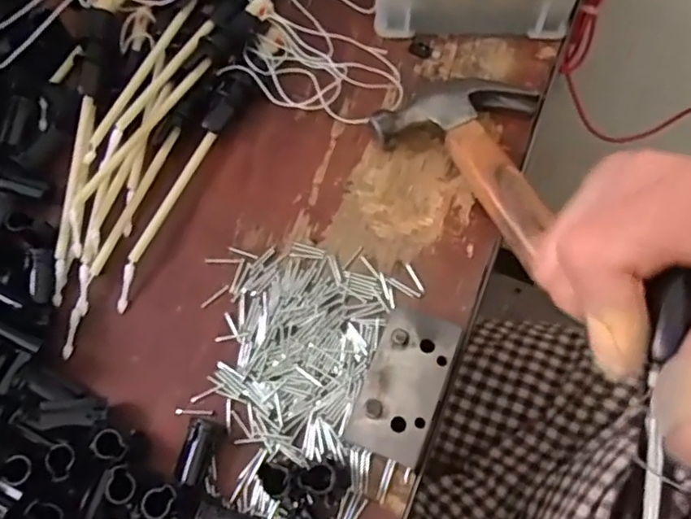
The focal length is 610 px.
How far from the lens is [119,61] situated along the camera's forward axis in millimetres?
432

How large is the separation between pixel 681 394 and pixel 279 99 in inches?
13.31

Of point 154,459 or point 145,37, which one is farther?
point 145,37

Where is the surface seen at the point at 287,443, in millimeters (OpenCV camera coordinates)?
(-33, 105, 351)

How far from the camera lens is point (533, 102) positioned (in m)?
0.413

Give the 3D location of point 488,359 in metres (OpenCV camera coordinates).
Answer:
(0.112, 0.078, 0.482)

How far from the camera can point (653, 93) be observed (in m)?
0.593

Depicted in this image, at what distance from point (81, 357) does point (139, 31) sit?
24.2 centimetres

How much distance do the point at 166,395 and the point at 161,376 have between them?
0.041 ft

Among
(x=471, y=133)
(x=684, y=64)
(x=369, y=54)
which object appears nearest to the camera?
(x=471, y=133)

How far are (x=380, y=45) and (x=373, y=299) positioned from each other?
194 mm

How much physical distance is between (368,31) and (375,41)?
11 millimetres

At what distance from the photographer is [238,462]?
35.2cm

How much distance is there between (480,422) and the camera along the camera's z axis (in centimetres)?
46.9

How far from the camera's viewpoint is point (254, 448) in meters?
0.353

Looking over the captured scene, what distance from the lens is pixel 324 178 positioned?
1.367 feet

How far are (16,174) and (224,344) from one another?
0.600 ft

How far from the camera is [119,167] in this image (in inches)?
15.52

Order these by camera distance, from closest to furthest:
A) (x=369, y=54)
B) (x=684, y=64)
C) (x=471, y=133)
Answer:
(x=471, y=133)
(x=369, y=54)
(x=684, y=64)

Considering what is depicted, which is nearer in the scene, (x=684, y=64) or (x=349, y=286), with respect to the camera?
(x=349, y=286)

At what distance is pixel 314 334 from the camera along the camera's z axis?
14.65 inches

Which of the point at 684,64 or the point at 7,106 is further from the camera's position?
the point at 684,64

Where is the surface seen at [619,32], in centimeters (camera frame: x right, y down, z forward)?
(25.5, -21.0, 56.9)
